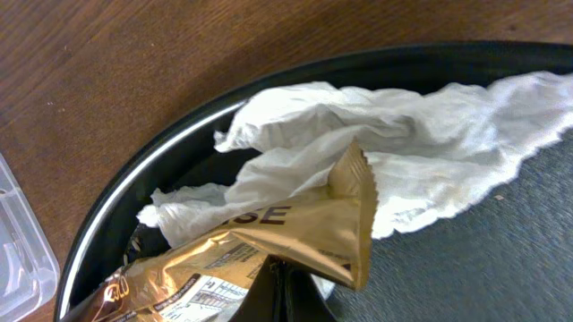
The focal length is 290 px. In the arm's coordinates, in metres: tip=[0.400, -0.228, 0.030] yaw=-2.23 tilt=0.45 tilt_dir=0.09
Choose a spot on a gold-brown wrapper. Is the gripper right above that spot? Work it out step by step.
Gold-brown wrapper: at (311, 229)
Where the gripper would land: (308, 230)
Gap right in the picture ≈ 0.012 m
Gap up in the picture ≈ 0.018 m
Picture right, in the arm's axes = (cos(yaw), sin(yaw)) = (cos(-2.23), sin(-2.23)) = (-0.612, -0.790)
Picture up, in the arm's axes = (-sin(yaw), cos(yaw)) = (0.790, -0.612)
Move = gap right × picture right + gap up × picture up = 0.012 × (-0.612, -0.790) + 0.018 × (0.790, -0.612) = (0.007, -0.020) m
New position = tip + move = (0.400, -0.228) + (0.007, -0.020) = (0.407, -0.248) m
Distance to move = √(0.007² + (-0.020)²) = 0.021 m
Lined up (within 0.02 m)? 0.021 ≥ 0.02, so no
